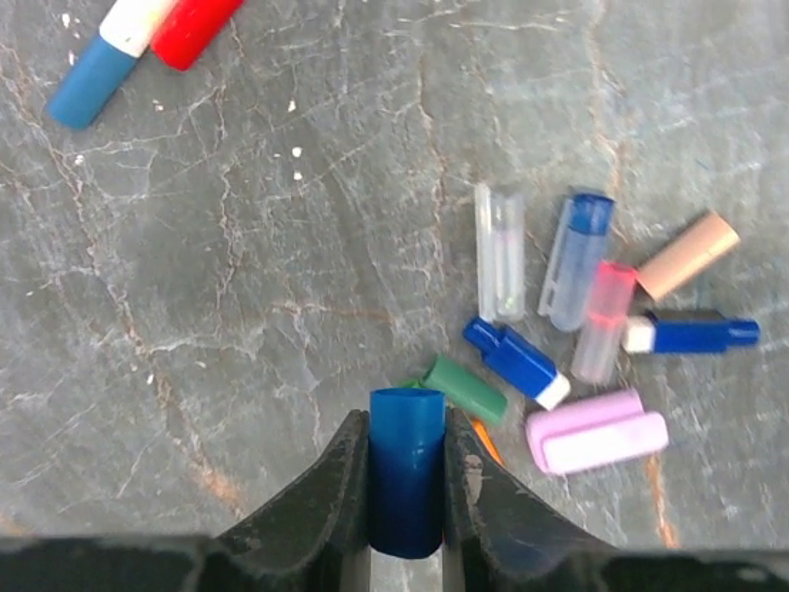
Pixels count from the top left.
Question: Planning a pinch grasp: is the slim translucent pen cap @ (497, 206) narrower than the 3 centimeters finger gap? Answer yes or no.
Answer: Yes.

Question: distance the small blue pen cap @ (102, 67) and the slim translucent pen cap @ (497, 206)
Answer: About 12.3 centimeters.

Question: Report the longest visible dimension of the slim translucent pen cap @ (497, 206).
Answer: About 4.1 centimeters.

Question: Depth estimate for the red-ended pen, please.
Answer: About 17.5 centimeters.

